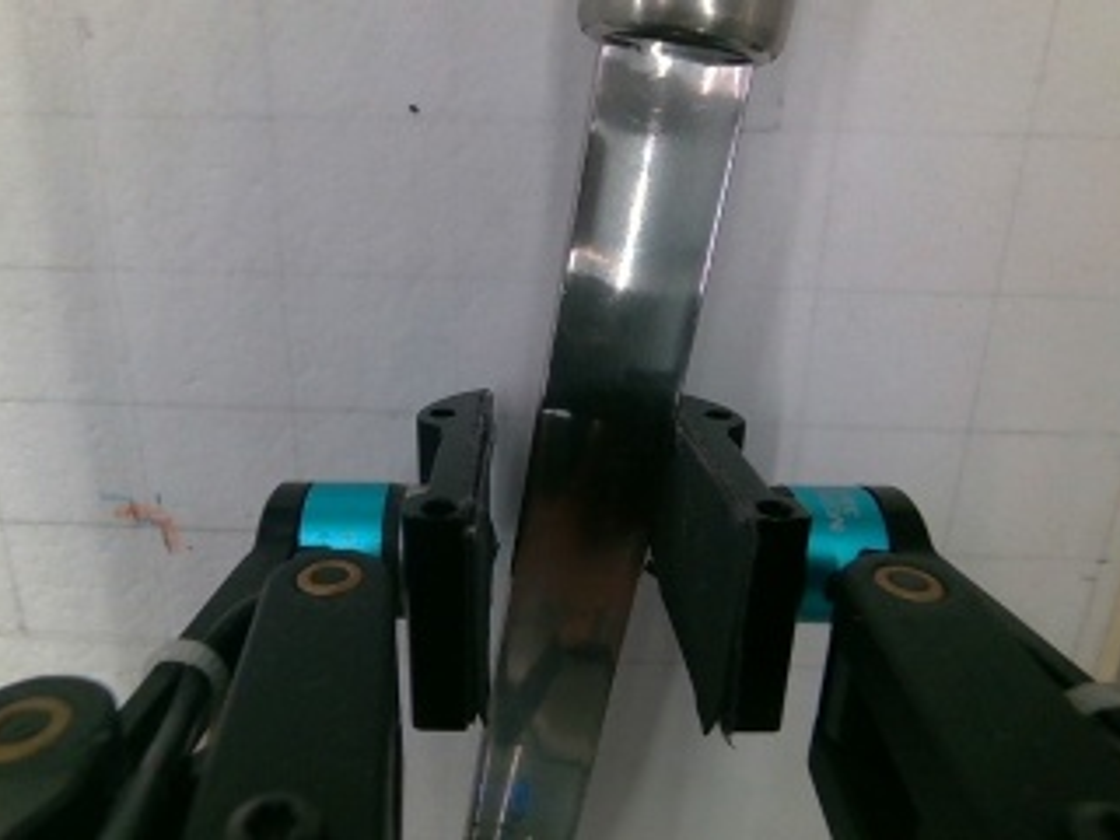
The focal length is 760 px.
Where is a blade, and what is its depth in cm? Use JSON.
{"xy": [666, 96], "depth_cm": 7.5}
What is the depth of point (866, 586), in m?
0.07
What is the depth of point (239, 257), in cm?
10.4
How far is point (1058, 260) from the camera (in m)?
0.10
